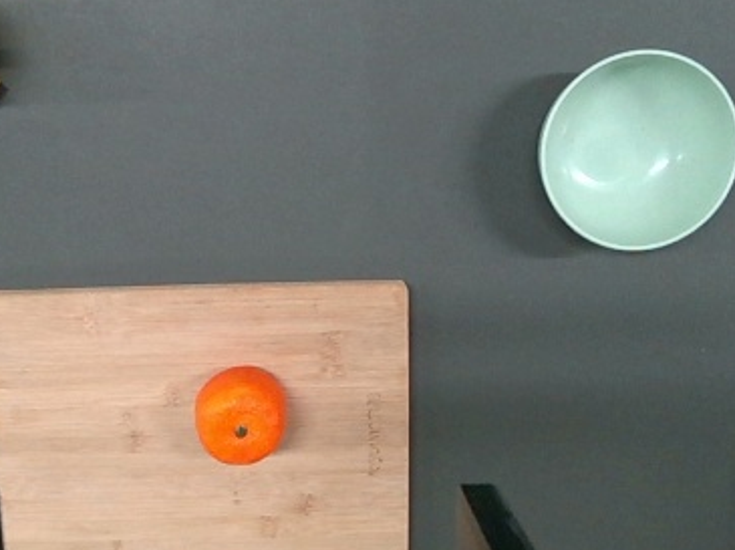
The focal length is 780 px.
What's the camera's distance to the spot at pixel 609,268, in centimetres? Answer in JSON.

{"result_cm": 60.9}

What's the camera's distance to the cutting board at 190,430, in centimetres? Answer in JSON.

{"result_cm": 59.6}

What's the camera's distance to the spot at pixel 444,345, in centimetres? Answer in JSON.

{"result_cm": 61.1}

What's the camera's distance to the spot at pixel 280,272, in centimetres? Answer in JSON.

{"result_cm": 58.8}

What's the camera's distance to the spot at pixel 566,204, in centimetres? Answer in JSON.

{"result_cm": 56.5}

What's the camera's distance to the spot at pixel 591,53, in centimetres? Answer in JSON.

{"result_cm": 57.4}

